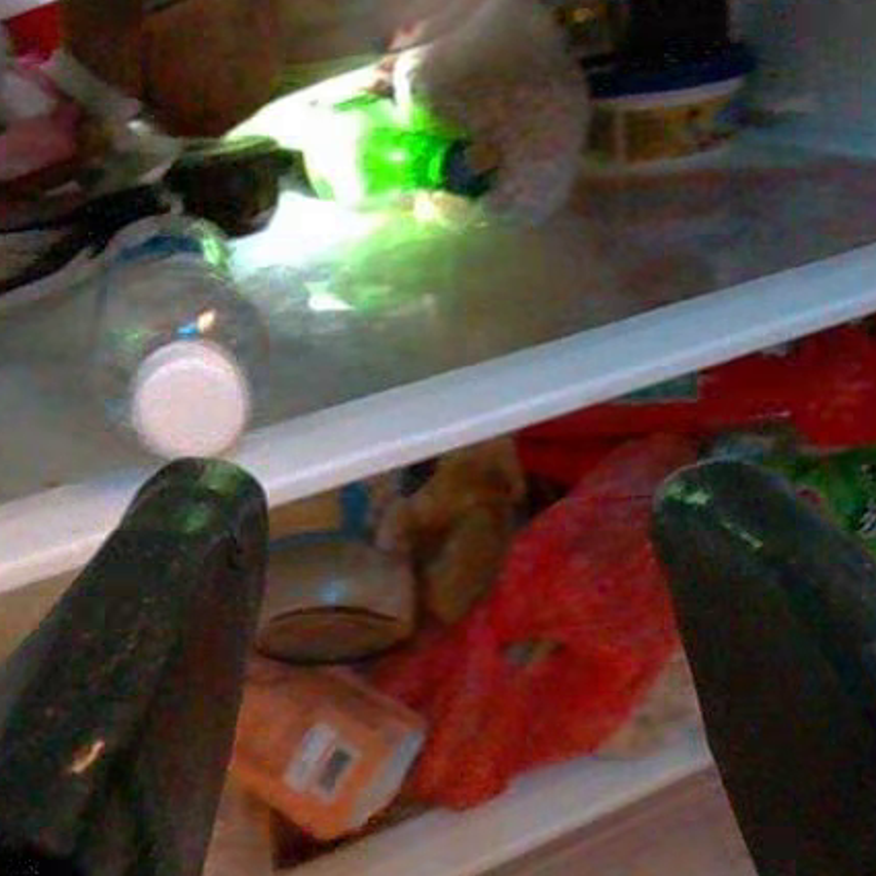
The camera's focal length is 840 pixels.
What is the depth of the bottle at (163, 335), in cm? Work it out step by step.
Physical size ~ 5.0 cm
Endpoints: (97, 335), (266, 335)
Size in the image = 266 - 97 = 169 px
Distance from the camera = focal length * physical size / size in the image = 840 * 5.0 / 169 = 24.9 cm
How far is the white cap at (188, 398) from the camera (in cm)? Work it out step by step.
Physical size ~ 3.0 cm
Endpoints: (132, 398), (249, 398)
Size in the image = 249 - 132 = 117 px
Distance from the camera = focal length * physical size / size in the image = 840 * 3.0 / 117 = 21.5 cm
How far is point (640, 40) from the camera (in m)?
0.489
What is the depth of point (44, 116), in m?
0.383
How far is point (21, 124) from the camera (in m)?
0.371
